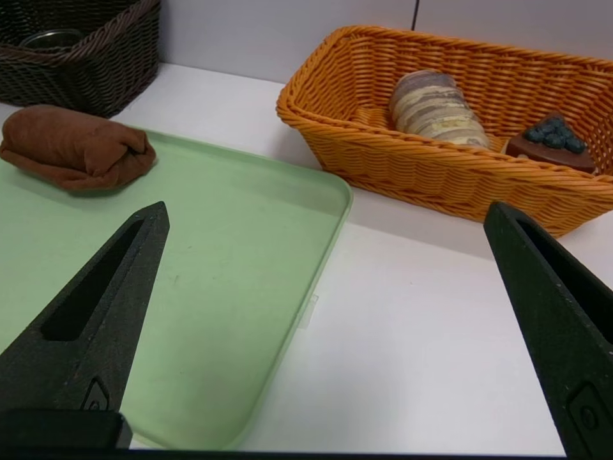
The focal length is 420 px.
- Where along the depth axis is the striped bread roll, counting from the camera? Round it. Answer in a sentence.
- The depth is 0.38 meters.
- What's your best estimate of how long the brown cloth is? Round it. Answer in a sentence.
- It's about 0.14 meters long.
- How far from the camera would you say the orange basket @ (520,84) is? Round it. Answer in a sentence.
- It's roughly 0.41 meters from the lens.
